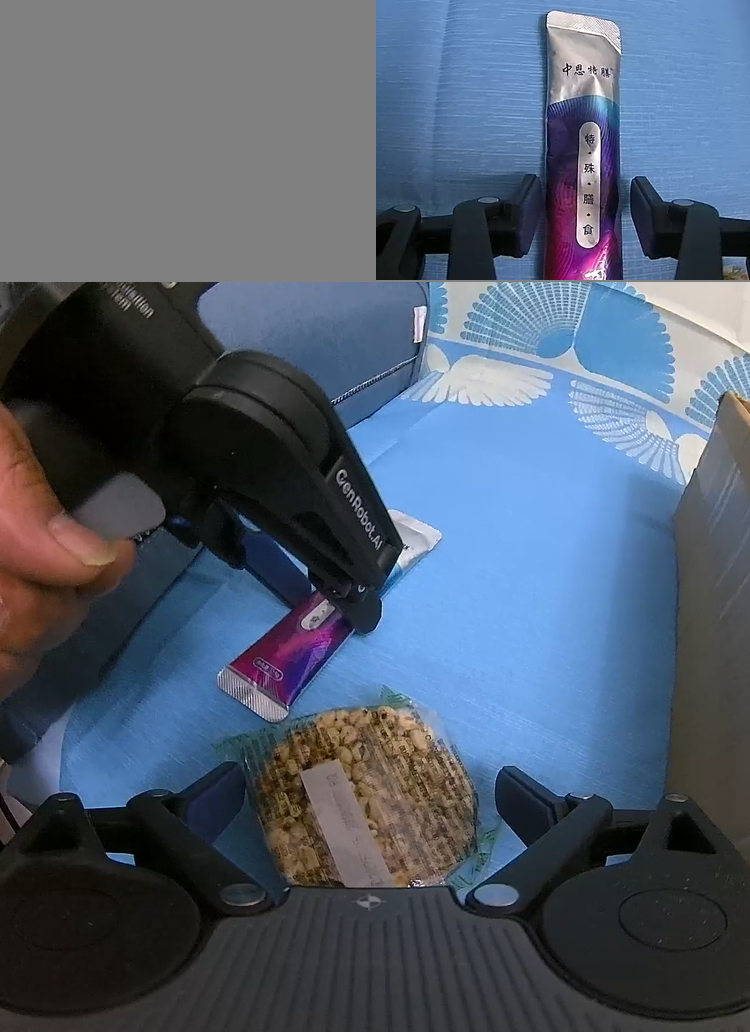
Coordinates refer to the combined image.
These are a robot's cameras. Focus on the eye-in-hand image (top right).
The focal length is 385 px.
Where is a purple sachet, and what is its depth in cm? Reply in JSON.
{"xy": [582, 154], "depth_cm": 17.2}
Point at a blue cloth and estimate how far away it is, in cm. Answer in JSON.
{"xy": [701, 6], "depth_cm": 23.0}
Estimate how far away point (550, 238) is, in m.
0.159
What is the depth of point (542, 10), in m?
0.205
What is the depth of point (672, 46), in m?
0.214
